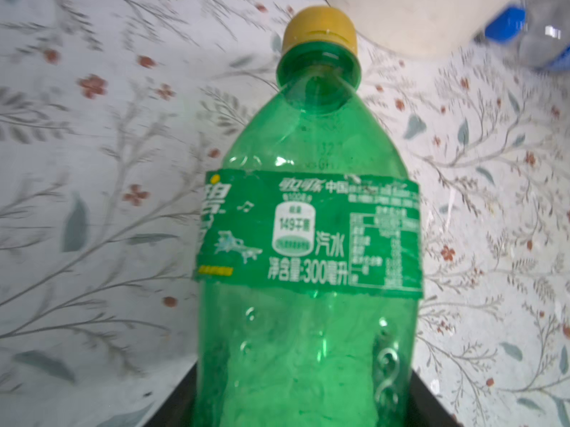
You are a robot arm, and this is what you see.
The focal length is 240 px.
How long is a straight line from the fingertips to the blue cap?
I estimate 0.353 metres.

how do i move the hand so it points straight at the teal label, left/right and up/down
Translate 0.002 metres right and 0.056 metres up.

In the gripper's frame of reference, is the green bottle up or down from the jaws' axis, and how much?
Move 0.058 metres up.

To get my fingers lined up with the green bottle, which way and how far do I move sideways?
0.008 metres right to line up with the green bottle.

